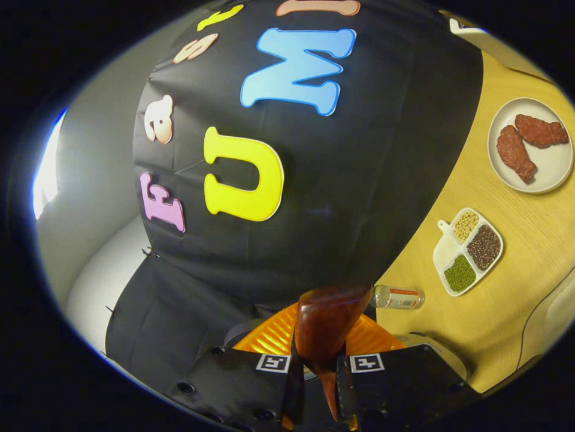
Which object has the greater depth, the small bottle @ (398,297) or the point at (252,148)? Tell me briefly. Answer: The point at (252,148), by depth.
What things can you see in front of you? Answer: Foam letters, black cloth, table, plate of meat-like pieces, divided dish, small bottle
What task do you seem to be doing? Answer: I seem to be handling a food-like item, perhaps as part of preparing or seasoning a meal.
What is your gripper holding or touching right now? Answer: A glossy reddish-brown object
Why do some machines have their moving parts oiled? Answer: Oil reduces friction, so the parts move smoothly and wear out more slowly.
